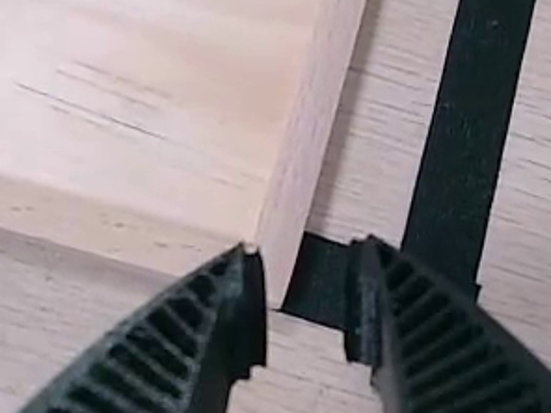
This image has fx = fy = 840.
(1) Is pixel (432, 0) further away from the camera than pixel (201, 399)? (yes/no)
Solution: yes
(2) Need depth of pixel (315, 41) from the camera. Answer in inches.
Solution: approximately 7.8 in
(3) I need to know if pixel (376, 226) is closer than 20 in to the camera. (yes/no)
Solution: yes
(4) How far does the camera sit from pixel (460, 186)? Answer in inches.
Solution: approximately 7.7 in
(5) Estimate the distance between the camera and pixel (295, 181). Answer in inches.
Solution: approximately 7.5 in
(6) What's the camera depth reading for pixel (21, 348)? Answer in inches.
Solution: approximately 7.2 in
